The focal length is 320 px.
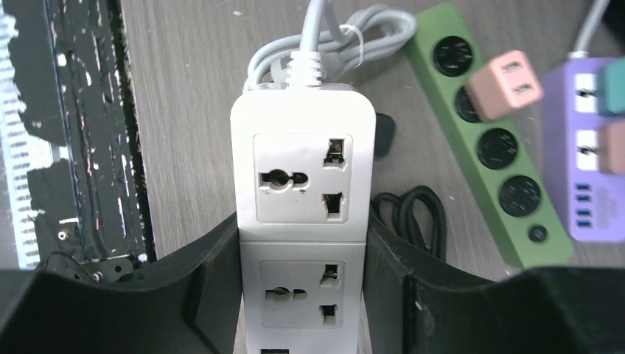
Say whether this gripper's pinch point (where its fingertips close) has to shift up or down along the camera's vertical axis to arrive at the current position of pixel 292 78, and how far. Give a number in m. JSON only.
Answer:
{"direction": "up", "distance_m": 0.054}

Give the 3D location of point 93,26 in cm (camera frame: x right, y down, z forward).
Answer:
(-21.6, -15.5, 31.7)

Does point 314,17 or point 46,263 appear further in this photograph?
point 46,263

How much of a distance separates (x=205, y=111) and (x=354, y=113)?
24.2cm

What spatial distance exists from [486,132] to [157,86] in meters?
0.310

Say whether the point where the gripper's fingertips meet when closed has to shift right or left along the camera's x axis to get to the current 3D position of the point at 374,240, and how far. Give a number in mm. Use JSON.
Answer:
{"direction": "right", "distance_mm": 26}

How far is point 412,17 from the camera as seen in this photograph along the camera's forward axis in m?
0.268

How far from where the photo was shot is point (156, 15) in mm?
316

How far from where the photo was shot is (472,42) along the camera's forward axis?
27.6cm

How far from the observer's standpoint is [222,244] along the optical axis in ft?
0.340

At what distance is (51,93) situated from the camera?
313mm

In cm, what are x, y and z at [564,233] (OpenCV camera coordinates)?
(21.8, 4.5, 26.8)

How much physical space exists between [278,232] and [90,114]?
0.297 m

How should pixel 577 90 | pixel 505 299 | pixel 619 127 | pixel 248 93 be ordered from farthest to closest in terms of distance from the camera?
pixel 577 90 → pixel 619 127 → pixel 248 93 → pixel 505 299

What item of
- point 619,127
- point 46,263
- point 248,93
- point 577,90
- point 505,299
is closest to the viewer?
point 505,299

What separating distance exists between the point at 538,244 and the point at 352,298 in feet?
0.742

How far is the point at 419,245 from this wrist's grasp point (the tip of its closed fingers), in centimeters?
16.6

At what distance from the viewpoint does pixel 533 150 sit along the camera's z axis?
29.9 cm

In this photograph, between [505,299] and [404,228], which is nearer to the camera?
[505,299]

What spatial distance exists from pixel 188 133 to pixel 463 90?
0.840 ft

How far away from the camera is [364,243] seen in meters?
0.120

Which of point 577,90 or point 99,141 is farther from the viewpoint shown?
point 99,141

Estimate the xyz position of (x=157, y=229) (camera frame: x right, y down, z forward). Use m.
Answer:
(-0.147, 0.047, 0.308)

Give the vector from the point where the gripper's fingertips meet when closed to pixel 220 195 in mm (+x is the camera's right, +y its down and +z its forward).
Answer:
(-83, -4, 158)

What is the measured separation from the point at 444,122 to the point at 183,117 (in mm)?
249

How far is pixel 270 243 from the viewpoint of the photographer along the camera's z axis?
4.71 inches

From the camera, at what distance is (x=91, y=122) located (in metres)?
0.314
